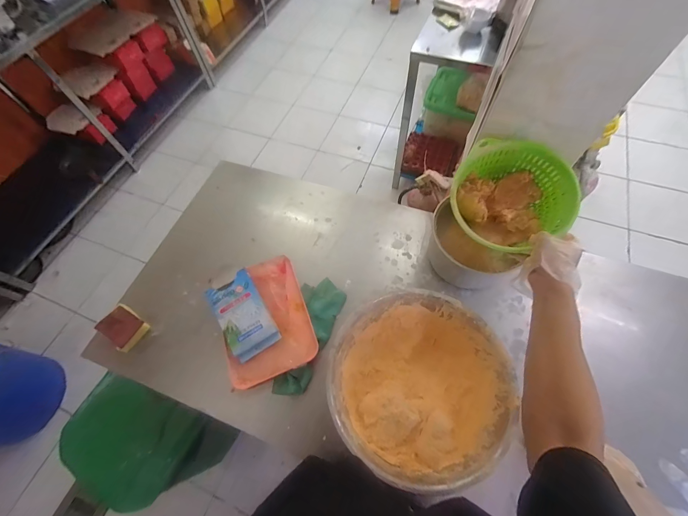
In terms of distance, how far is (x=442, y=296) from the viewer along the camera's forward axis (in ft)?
2.06

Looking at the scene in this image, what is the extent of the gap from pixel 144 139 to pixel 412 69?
5.887 ft

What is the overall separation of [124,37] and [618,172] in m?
3.24

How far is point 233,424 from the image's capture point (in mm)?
680

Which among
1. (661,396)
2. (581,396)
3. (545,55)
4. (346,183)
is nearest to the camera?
(581,396)

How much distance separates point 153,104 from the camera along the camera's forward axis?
211.8cm

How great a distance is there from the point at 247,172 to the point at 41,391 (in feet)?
4.49

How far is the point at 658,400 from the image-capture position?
655 mm

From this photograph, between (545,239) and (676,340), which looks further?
(676,340)

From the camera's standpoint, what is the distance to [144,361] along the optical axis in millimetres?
725

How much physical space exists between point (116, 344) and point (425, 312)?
0.75m

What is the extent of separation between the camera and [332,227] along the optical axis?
0.88 metres

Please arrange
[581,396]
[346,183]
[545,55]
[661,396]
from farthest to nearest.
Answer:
[346,183] > [661,396] > [545,55] > [581,396]

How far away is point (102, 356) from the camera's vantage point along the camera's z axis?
714 mm

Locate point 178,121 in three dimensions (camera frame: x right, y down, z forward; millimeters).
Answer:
(-1186, -979, 2124)

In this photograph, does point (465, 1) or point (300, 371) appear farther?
point (465, 1)

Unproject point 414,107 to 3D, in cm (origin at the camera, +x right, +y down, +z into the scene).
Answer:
(42.2, -89.6, 176.3)

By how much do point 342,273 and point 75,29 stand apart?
2.02 metres

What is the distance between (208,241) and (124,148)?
1.55 m

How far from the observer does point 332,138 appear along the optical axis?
2117 millimetres

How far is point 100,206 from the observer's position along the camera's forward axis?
1.83 meters

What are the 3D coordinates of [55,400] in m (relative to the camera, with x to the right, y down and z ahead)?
(-1.315, 0.649, 1.350)

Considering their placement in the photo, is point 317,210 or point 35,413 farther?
point 35,413
